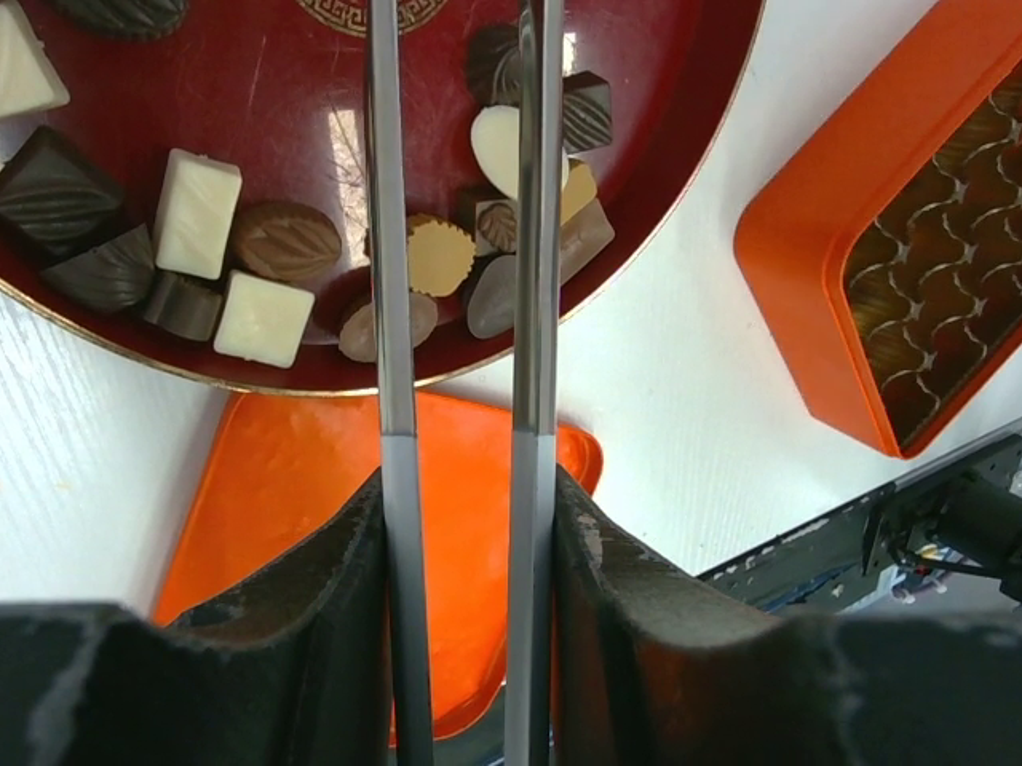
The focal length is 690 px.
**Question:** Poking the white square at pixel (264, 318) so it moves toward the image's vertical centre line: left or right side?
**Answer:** left

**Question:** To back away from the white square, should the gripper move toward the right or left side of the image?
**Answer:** right

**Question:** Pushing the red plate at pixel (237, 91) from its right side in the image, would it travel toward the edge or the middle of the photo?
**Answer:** the edge

